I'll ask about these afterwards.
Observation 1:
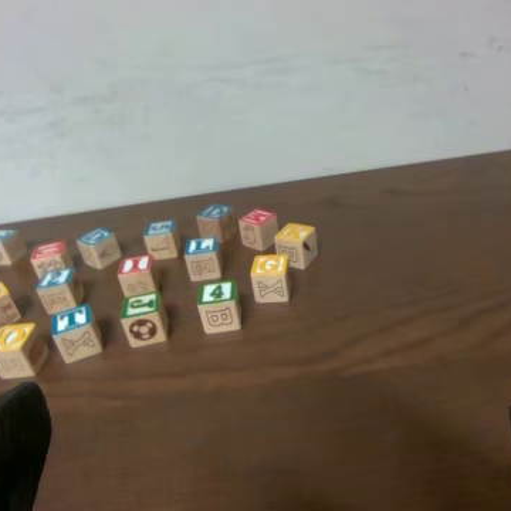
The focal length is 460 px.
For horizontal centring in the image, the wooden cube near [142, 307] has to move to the right.
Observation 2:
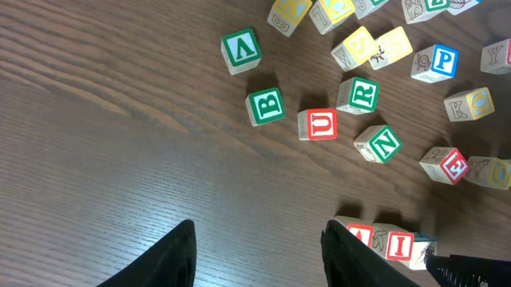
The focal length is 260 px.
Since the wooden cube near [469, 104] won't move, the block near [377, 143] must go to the right in the image to meet it.
